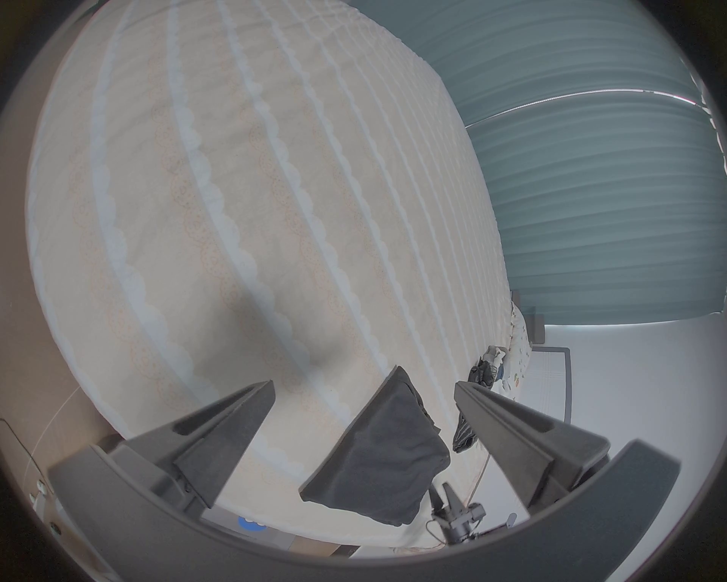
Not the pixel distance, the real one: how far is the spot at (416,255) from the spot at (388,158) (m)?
About 0.159m.
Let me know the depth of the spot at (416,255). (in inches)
11.9in from the camera.
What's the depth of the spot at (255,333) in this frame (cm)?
About 13.7cm.
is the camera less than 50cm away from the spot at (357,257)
yes
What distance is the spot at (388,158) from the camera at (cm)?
26.9cm, roughly.
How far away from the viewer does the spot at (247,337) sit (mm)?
Roughly 133mm from the viewpoint.
